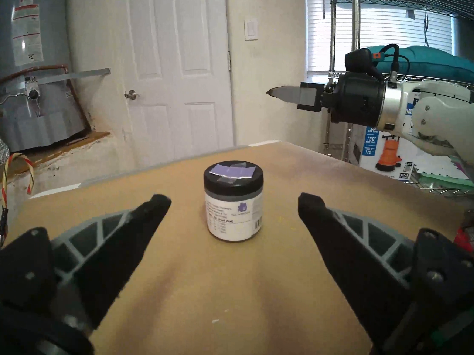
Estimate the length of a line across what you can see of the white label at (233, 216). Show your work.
Physical size ≈ 6.6 cm
Opposite edges: (207, 217), (262, 216)
Size in the image = sqrt((262 - 207)^2 + (217 - 216)^2) = 55 px
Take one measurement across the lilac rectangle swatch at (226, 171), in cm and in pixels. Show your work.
Physical size ≈ 5.2 cm
Opposite edges: (210, 170), (253, 173)
Size in the image = sqrt((253 - 210)^2 + (173 - 170)^2) = 43 px
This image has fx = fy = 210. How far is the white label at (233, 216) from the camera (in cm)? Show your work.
Depth = focal length * physical size / size in the image = 210 * 6.6 / 55 = 25.2 cm
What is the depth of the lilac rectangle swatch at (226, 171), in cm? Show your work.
Depth = focal length * physical size / size in the image = 210 * 5.2 / 43 = 25.4 cm
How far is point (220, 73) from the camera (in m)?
1.224
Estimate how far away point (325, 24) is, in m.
1.011
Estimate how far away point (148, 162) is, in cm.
161.8
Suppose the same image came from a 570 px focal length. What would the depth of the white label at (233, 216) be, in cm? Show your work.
Depth = focal length * physical size / size in the image = 570 * 6.6 / 55 = 68.4 cm
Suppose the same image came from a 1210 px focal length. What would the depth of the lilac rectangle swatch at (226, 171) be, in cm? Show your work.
Depth = focal length * physical size / size in the image = 1210 * 5.2 / 43 = 146.3 cm
